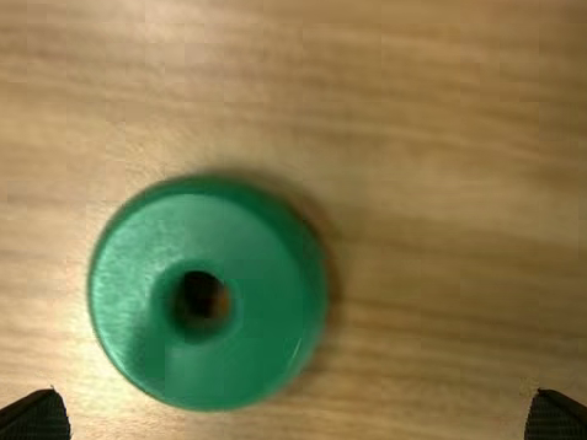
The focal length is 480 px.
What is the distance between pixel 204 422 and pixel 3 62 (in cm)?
11.1

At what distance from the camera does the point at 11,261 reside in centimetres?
13.1

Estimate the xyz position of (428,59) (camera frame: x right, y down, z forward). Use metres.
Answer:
(0.033, -0.039, 0.116)

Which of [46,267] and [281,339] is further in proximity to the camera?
[46,267]

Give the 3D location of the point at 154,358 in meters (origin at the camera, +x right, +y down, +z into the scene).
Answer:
(-0.032, 0.032, 0.110)

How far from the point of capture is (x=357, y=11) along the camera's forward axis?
0.382ft

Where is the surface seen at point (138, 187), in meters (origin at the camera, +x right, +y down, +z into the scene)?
(-0.041, -0.008, 0.126)

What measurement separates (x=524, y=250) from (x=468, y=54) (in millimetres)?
50

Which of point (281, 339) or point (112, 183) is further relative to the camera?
point (112, 183)

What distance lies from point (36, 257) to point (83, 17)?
0.212 feet

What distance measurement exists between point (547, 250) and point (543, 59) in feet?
0.150

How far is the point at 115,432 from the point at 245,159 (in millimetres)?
87

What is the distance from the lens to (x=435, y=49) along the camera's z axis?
0.379ft

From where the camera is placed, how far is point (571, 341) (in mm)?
119

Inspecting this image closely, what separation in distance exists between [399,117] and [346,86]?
15 mm

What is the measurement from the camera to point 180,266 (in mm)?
106

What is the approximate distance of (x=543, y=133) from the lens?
0.378ft

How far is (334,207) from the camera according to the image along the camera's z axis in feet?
0.399

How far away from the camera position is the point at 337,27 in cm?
11.7

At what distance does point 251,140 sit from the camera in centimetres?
12.2
